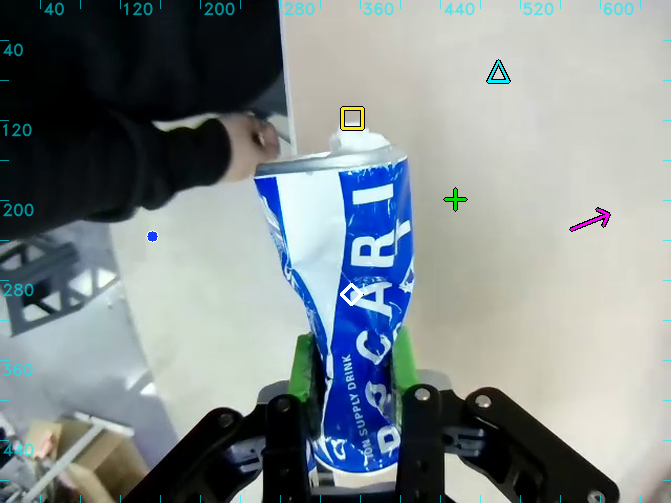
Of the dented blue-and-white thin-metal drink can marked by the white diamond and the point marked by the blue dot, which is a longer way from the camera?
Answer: the point marked by the blue dot
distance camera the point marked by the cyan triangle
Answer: approx. 0.162 meters
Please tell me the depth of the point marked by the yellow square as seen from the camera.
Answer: approx. 0.184 meters
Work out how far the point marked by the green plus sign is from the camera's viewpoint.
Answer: approx. 0.187 meters
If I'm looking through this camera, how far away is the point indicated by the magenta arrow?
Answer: approx. 0.171 meters
